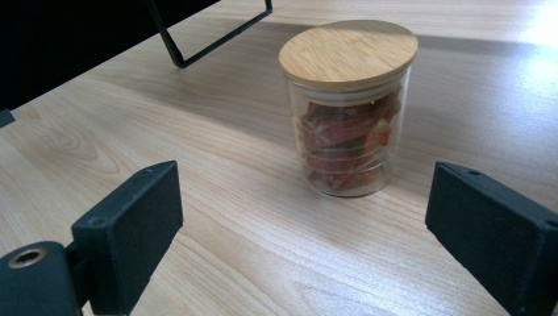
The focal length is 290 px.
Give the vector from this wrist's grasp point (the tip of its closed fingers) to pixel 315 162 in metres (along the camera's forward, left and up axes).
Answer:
(0.042, -0.011, 0.004)

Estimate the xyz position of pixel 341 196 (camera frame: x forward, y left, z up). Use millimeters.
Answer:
(168, -37, -23)

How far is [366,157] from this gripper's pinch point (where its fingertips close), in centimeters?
4.9

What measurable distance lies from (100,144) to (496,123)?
318 mm

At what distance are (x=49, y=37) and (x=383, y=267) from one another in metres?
0.511

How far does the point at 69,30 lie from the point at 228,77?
11.48 inches

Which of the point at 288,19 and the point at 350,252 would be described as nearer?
the point at 350,252

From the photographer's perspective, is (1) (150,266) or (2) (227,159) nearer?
(1) (150,266)

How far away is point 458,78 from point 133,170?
27.4cm

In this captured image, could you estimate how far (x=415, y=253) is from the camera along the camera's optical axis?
139mm

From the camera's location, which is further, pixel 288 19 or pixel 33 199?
pixel 288 19

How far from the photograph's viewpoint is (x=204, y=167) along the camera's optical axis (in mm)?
213

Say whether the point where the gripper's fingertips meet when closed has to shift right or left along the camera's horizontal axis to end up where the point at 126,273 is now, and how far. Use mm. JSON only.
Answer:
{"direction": "left", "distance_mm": 42}

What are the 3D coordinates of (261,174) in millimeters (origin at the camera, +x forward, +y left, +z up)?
(197, 12, -11)

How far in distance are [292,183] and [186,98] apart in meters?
0.171

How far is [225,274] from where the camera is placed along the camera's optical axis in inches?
5.83

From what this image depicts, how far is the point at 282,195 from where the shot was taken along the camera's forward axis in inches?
7.10

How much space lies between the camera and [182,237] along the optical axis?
0.170m

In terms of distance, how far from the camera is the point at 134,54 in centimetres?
42.3

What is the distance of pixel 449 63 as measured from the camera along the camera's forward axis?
0.253m

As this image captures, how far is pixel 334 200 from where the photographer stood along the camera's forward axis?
0.558ft

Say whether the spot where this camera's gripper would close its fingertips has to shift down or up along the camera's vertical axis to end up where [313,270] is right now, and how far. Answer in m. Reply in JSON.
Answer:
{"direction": "down", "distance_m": 0.049}

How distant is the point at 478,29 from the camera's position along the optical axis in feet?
0.946

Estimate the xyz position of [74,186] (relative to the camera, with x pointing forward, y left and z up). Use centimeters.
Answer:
(22.4, 16.1, -2.2)

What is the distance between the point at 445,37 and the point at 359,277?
10.66 inches

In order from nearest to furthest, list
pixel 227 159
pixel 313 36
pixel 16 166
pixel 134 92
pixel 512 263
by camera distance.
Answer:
1. pixel 512 263
2. pixel 313 36
3. pixel 227 159
4. pixel 16 166
5. pixel 134 92

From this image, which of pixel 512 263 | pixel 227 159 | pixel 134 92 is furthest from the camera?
pixel 134 92
